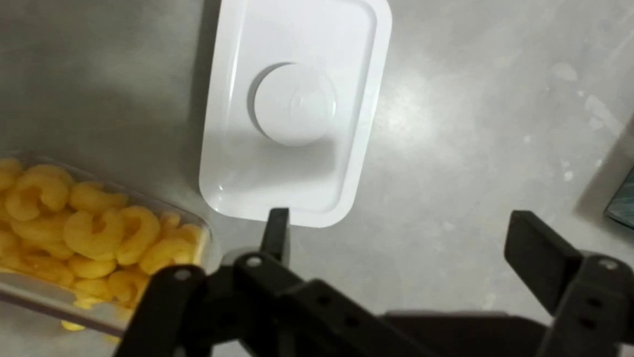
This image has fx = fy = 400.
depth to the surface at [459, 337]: 8.8 centimeters
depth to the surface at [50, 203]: 24.7 centimeters
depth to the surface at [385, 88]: 29.4 centimeters
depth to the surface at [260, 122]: 25.1 centimeters
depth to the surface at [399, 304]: 34.8 centimeters
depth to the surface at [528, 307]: 37.1 centimeters
